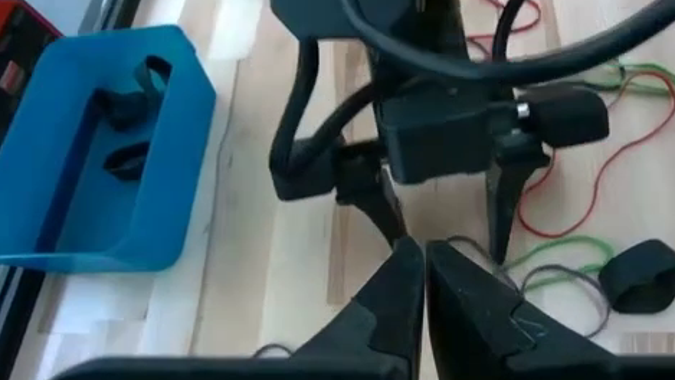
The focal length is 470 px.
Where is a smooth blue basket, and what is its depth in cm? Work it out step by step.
Location: (62, 219)
Opposite edges: (10, 127), (198, 170)
Size in the image = √((198 − 10)² + (170 − 127)²) = 193 px
Actual size ≈ 13.8 cm
Depth = focal length × actual size ÷ size in the image = 470 × 13.8 ÷ 193 = 33.6 cm
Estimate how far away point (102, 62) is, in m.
0.39
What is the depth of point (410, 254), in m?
0.10
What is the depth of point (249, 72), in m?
0.41
